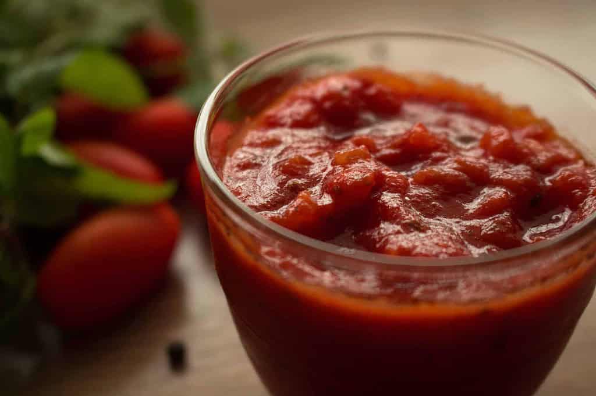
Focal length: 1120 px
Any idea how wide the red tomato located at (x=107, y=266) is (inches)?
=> Approx. 1.0 inches
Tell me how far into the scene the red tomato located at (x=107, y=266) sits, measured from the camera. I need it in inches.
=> Approx. 11.5 inches
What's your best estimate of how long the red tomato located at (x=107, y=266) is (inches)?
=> Approx. 1.7 inches
